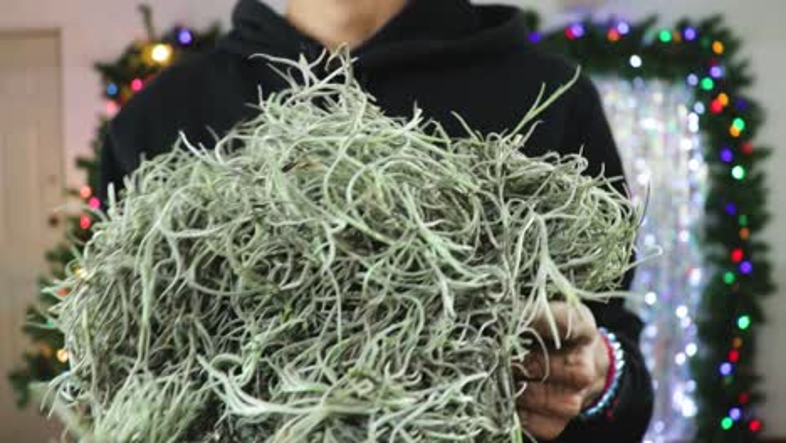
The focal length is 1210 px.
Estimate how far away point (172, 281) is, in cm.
64.3
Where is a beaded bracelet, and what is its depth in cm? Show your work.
Location: (610, 378)
Edge pixels: (597, 415), (615, 336)
Size in the image = √((615 − 597)² + (415 − 336)²) = 81 px
True size ≈ 6.3 cm
Depth = focal length × true size ÷ size in the image = 1210 × 6.3 ÷ 81 = 94.1 cm
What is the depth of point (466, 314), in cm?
62.9
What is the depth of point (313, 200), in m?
0.645
